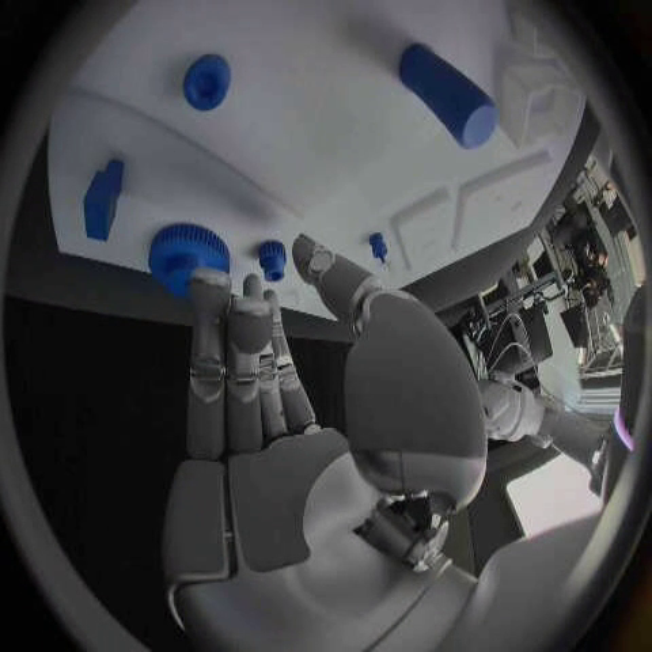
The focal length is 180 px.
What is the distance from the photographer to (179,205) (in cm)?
8.0

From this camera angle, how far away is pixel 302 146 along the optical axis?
0.07 m

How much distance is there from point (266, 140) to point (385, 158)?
0.07 metres

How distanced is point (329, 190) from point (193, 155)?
0.247ft

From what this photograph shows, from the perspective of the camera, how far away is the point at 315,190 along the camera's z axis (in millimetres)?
94

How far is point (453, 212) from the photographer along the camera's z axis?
0.441ft

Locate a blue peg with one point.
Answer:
(102, 197)

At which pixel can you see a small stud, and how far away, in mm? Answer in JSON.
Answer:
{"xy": [272, 257], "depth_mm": 126}

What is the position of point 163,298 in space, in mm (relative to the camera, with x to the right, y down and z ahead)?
(-171, -24, 156)

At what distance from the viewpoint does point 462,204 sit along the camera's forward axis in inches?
4.94

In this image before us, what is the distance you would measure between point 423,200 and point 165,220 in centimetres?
18.7

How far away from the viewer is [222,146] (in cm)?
5.5

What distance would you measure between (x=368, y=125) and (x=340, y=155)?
1.9 cm

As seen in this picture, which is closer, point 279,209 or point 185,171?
point 185,171

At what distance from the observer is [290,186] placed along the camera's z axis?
85mm

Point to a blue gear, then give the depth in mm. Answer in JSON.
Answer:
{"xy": [189, 251], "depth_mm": 99}

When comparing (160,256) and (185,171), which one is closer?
(185,171)

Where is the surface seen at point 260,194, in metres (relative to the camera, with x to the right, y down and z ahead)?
(-0.036, -0.063, 0.096)

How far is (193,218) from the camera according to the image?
3.62 inches

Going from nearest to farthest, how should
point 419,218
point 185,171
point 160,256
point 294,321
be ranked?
point 185,171 < point 160,256 < point 419,218 < point 294,321
